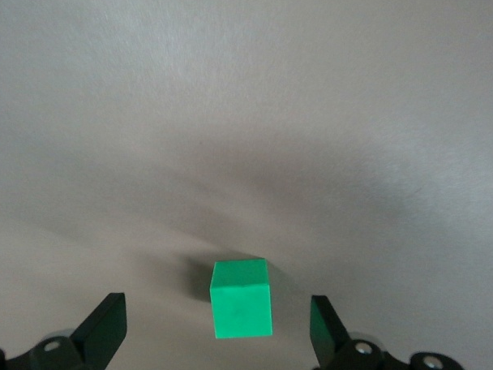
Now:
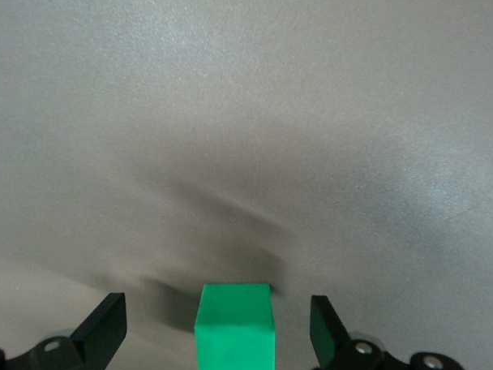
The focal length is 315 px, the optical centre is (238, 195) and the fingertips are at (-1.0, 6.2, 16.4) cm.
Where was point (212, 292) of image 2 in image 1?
[223, 267]
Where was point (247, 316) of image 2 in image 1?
[249, 281]
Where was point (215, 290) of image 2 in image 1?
[225, 265]
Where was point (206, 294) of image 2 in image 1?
[217, 269]
